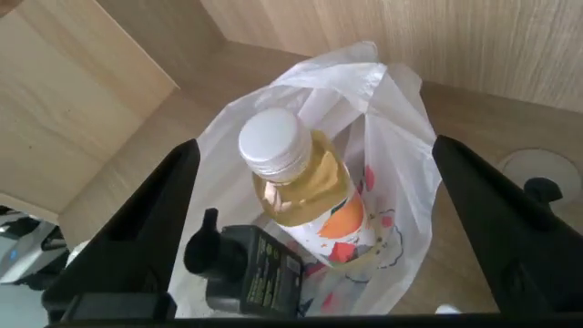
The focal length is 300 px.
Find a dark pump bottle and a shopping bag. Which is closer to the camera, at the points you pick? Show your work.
Dark pump bottle: pixel (251, 269), depth ≈ 21.5 cm
Shopping bag: pixel (377, 130), depth ≈ 28.2 cm
Compare the depths: 21.5 < 28.2
Closer: dark pump bottle
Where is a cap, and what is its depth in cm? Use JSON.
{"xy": [274, 137], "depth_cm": 16.3}
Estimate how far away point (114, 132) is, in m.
0.556
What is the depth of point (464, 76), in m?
0.324
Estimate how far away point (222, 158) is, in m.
0.321
